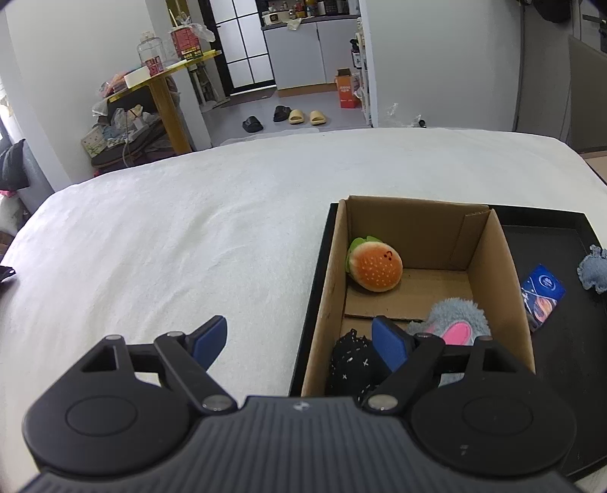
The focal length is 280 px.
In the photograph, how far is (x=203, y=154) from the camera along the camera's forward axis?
2.265 ft

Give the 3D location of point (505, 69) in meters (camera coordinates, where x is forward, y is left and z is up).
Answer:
(1.034, -1.186, 1.057)

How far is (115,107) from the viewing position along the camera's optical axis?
3.868ft

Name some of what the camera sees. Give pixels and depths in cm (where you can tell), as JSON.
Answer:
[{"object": "burger plush", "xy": [375, 265], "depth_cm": 27.4}, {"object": "grey plush", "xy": [459, 314], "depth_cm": 16.5}, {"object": "blue packet", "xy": [542, 296]}, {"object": "box", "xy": [489, 261], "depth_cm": 22.6}, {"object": "white bedsheet", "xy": [170, 227], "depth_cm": 49.1}]

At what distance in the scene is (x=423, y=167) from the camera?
48.3 centimetres

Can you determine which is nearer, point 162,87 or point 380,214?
point 380,214

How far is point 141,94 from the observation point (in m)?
1.234

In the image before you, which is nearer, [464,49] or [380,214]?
[380,214]

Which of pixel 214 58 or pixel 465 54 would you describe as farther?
pixel 214 58

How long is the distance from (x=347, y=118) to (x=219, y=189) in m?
1.619

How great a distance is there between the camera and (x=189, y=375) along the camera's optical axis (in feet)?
0.224

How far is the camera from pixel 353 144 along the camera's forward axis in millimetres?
583

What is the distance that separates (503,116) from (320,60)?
5.609 ft

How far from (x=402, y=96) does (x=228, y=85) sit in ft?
7.719

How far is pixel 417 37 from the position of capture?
41.97 inches

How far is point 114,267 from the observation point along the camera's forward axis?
0.440 meters

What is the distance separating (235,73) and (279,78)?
2.446 feet

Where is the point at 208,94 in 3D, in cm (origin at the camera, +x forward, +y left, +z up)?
(278.7, 106.0, 182.8)
